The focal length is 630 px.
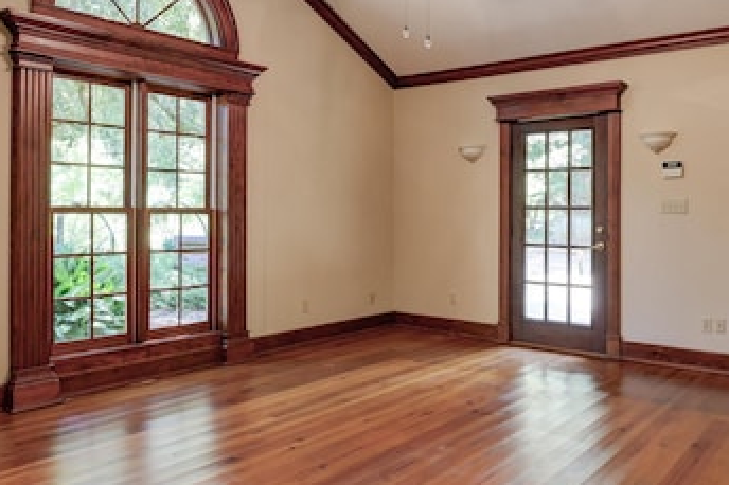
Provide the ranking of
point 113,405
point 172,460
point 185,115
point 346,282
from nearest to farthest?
point 172,460 < point 113,405 < point 185,115 < point 346,282

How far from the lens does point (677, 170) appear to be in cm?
477

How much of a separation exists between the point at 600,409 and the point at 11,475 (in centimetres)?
315

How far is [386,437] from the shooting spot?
3508mm

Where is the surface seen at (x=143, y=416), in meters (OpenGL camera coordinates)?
(-1.29, -1.02, -4.01)

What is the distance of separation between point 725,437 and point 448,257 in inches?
132

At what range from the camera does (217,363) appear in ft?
17.2

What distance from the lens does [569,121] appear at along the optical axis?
17.8ft

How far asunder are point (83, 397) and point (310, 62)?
10.8 feet

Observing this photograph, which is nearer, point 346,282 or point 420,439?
point 420,439

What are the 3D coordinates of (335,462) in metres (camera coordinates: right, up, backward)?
(-0.12, -1.07, -3.20)

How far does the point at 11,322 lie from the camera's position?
13.7 feet

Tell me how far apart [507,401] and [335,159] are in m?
3.00

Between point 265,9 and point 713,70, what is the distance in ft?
12.1

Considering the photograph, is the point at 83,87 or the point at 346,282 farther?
the point at 346,282

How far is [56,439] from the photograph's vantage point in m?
3.65

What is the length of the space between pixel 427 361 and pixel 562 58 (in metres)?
2.89

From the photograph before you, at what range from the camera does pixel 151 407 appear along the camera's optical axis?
13.7 feet

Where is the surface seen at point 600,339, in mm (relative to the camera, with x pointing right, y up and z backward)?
(2023, -824, -5260)

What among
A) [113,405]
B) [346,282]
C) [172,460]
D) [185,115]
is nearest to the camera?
[172,460]

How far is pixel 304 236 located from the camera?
589 cm

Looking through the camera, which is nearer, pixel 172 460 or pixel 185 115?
pixel 172 460

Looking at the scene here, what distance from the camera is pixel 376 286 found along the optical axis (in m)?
6.61
